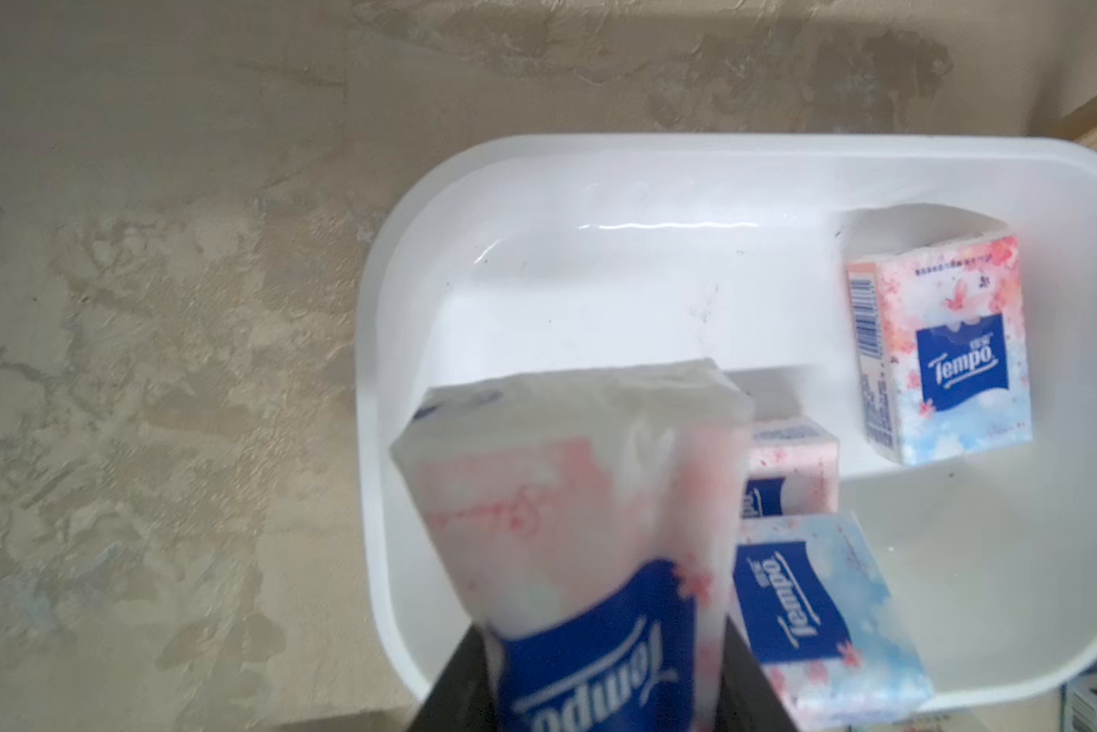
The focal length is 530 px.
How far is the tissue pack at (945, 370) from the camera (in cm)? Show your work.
Real size ≈ 7.2 cm
Opposite edges: (931, 246), (955, 455)
Size in pixels = √((955 - 931)² + (455 - 246)²) = 210 px
Distance from the camera = focal length × real size / size in pixels = 530 × 7.2 / 210 = 18.2 cm
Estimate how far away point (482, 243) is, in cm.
18.9
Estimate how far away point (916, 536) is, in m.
0.23
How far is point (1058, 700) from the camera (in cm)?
24.8
